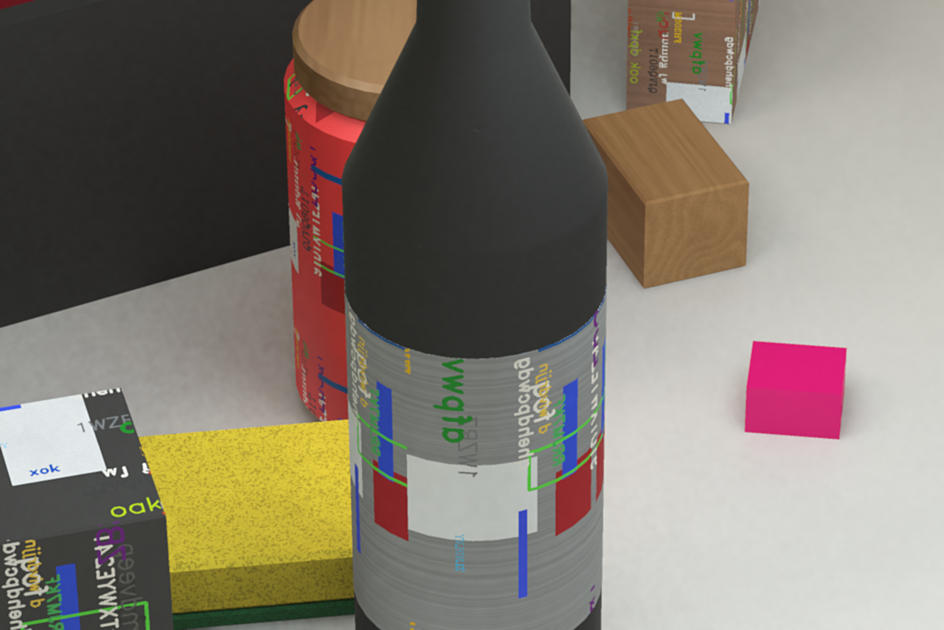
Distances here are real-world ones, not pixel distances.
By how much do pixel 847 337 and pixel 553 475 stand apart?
25.8 cm

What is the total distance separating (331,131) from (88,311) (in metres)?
0.173

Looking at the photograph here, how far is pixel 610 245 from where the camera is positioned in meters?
1.465

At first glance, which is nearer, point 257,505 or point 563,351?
point 563,351

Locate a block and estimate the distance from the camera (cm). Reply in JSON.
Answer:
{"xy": [795, 389], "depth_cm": 136.1}

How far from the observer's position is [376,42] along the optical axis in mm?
1305

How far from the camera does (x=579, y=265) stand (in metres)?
1.152

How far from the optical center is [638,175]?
56.48 inches

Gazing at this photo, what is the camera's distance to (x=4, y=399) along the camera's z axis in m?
1.392

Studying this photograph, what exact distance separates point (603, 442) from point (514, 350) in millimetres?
71

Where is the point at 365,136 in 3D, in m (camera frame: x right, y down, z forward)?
(-0.030, -0.050, 1.152)

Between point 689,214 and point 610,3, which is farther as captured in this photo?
point 610,3

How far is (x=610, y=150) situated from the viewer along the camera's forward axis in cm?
144.8

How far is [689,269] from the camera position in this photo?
4.739 feet

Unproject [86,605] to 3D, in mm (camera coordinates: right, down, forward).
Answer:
(-112, 85, 1190)

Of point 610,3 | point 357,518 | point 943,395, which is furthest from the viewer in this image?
point 610,3

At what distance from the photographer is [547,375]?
3.817 ft

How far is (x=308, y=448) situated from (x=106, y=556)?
0.506 feet
